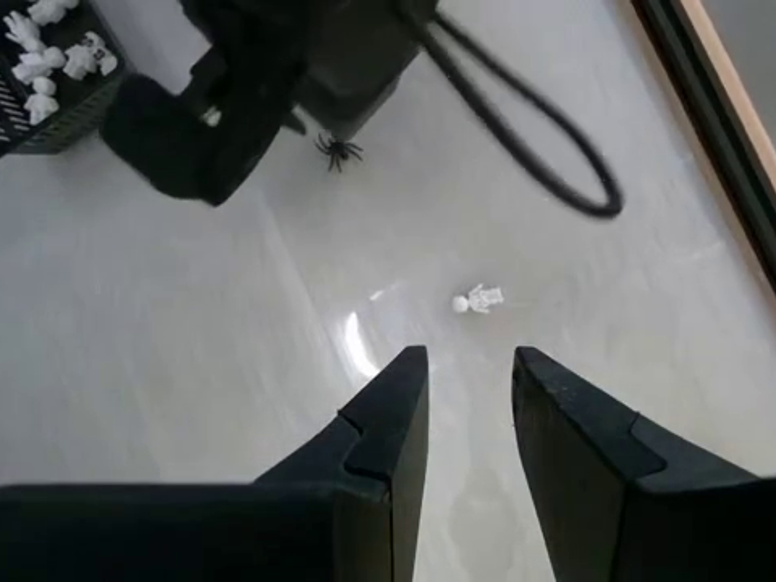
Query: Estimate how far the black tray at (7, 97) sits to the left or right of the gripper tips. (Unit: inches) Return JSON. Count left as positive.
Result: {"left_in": 12.4}
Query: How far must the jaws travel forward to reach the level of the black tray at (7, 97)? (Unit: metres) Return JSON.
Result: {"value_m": 0.306}
